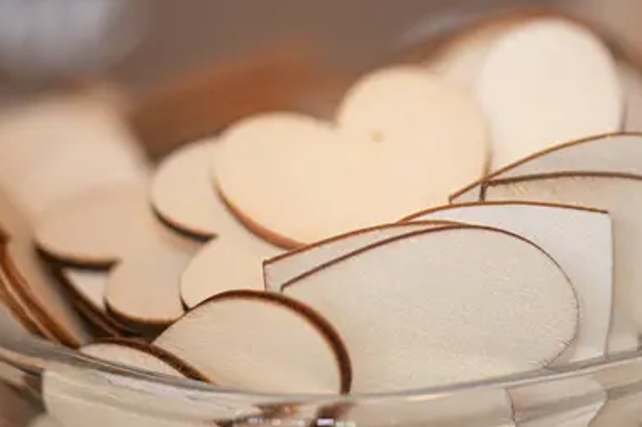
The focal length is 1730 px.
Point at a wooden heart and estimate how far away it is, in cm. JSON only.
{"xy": [442, 307], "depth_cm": 22.2}
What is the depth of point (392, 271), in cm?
22.2
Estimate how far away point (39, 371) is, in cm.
22.3
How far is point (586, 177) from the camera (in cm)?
23.7
